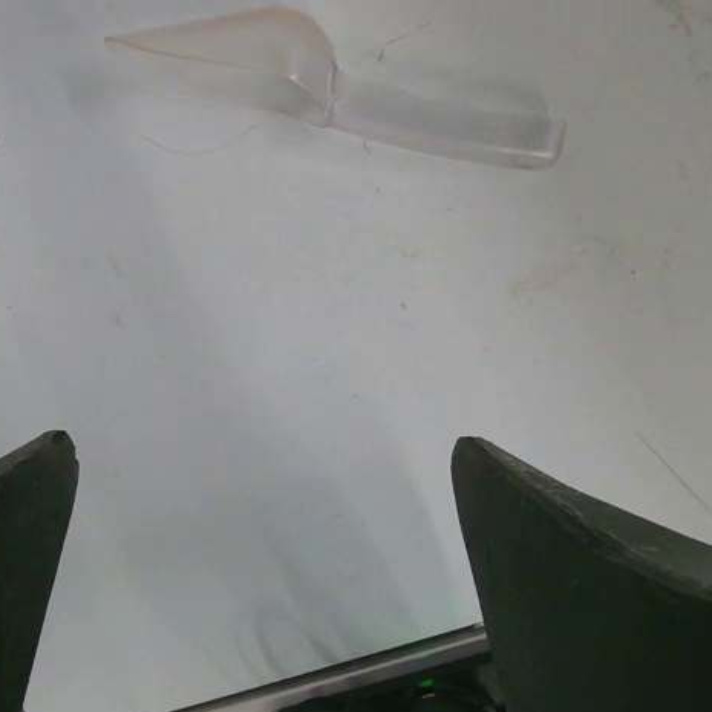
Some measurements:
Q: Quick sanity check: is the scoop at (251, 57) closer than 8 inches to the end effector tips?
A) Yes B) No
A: B
